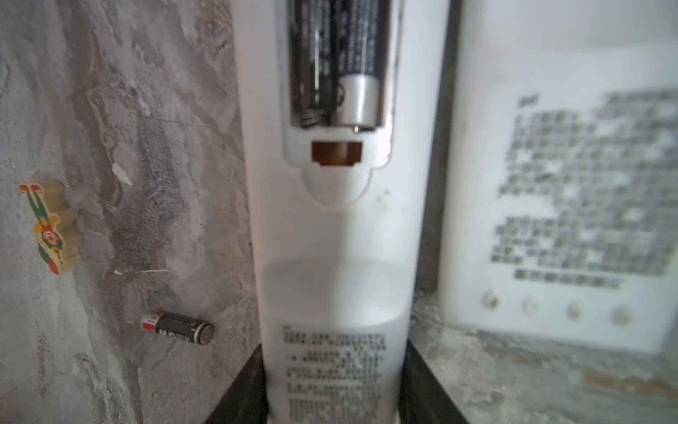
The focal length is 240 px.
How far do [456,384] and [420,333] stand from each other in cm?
2.4

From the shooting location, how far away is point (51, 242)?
0.140 meters

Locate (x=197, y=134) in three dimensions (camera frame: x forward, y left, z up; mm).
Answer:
(96, 54, 32)

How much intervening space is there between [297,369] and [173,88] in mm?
106

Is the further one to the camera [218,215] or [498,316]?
[218,215]

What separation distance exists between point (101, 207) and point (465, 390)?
0.636 ft

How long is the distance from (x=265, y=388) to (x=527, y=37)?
0.105 metres

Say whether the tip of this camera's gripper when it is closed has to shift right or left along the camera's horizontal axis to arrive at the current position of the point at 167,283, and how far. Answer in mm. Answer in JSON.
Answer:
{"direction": "left", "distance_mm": 90}

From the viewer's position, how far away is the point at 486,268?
0.060 metres

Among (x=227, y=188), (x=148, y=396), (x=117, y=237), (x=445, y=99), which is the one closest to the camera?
(x=445, y=99)

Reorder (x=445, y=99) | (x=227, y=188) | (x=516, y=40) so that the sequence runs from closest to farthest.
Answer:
1. (x=516, y=40)
2. (x=445, y=99)
3. (x=227, y=188)

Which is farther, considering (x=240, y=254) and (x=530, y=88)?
(x=240, y=254)

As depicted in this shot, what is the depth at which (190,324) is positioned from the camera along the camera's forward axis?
0.127m

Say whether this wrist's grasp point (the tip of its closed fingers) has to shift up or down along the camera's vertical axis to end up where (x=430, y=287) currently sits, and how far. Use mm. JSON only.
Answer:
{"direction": "up", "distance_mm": 28}

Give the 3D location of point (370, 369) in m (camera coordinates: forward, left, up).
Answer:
(0.072, -0.012, -0.042)

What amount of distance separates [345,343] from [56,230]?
0.576 feet

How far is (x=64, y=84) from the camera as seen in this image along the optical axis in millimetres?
111

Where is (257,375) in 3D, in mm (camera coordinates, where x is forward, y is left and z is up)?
(71, 22, -44)

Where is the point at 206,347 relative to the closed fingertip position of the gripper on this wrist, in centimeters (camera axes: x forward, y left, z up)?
(4.3, 7.1, -1.8)

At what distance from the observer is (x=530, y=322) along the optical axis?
6.0cm

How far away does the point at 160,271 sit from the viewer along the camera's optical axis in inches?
5.11

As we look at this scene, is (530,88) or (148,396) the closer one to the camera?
(530,88)

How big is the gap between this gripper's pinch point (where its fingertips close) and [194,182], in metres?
0.089

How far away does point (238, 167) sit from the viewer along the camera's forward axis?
9.5 centimetres

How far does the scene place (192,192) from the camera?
0.348 ft

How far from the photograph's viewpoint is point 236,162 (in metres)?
0.094

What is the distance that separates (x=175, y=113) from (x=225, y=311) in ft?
0.292
